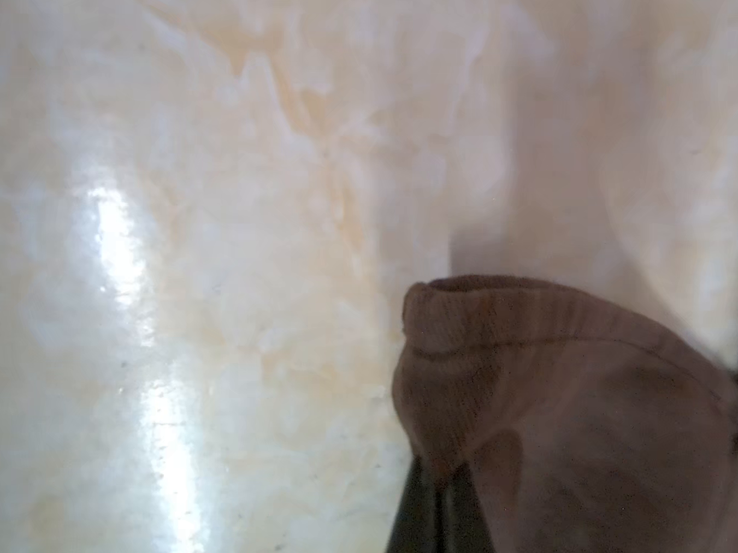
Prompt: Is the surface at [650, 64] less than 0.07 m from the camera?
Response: no

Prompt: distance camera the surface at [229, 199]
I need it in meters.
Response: 0.123 m

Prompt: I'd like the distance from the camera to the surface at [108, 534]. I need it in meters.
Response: 0.143 m

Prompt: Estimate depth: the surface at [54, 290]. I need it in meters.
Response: 0.125 m

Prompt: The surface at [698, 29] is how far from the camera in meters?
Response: 0.120 m

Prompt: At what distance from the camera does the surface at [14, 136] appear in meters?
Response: 0.116 m

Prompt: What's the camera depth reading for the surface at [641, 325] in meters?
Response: 0.142 m

